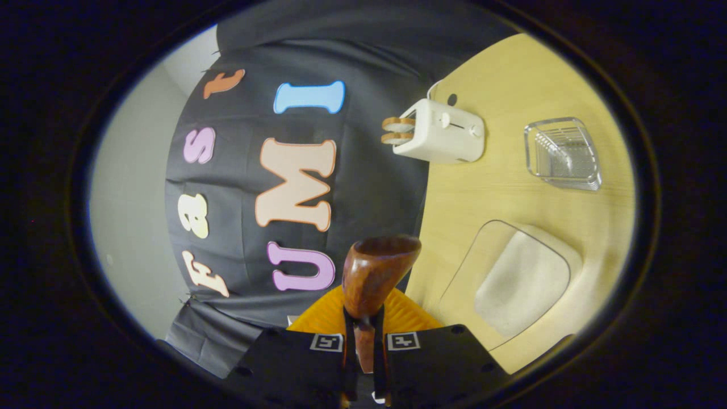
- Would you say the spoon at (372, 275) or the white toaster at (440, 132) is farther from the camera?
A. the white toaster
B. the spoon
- A
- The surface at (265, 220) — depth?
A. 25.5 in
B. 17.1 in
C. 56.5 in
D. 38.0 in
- A
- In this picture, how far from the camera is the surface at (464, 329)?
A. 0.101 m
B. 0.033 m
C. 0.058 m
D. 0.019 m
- C
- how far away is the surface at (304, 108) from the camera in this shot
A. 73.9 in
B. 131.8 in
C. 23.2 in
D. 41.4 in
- C
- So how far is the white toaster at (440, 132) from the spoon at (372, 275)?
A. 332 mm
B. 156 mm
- A
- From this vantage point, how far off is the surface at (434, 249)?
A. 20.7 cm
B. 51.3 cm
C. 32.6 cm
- B
